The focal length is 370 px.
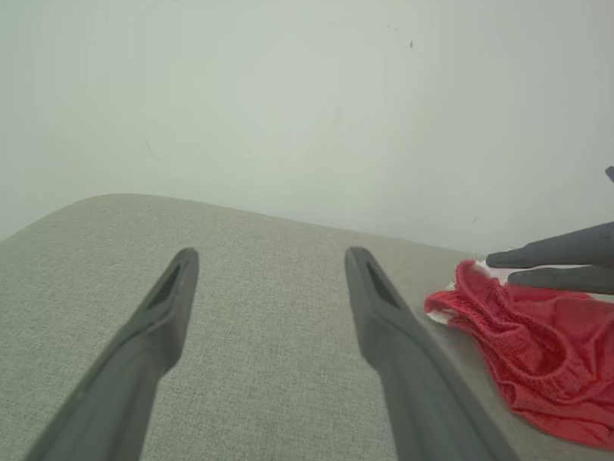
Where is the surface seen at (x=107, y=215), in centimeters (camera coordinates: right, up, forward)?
(-24.7, 2.0, 43.3)

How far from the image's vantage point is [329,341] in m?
0.284

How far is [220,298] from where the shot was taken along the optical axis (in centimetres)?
30.8

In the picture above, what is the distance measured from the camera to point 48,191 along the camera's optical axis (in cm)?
67.1

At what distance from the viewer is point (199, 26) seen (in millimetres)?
555

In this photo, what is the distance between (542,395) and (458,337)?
0.077 meters

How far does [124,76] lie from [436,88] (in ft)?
1.629

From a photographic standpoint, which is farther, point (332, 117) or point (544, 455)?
point (332, 117)

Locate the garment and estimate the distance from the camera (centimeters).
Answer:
[576, 354], 25.5 centimeters

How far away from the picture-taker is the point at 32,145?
25.04 inches

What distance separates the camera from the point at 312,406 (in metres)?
0.233

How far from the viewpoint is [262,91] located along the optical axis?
0.590 meters

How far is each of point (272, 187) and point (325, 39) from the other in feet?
0.797

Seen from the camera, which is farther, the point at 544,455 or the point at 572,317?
the point at 572,317

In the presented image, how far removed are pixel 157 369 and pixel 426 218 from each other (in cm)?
63.8

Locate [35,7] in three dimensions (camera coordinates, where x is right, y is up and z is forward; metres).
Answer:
(-0.436, 0.363, 0.547)

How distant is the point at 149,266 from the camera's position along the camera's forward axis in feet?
1.107

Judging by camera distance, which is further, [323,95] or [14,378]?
[323,95]
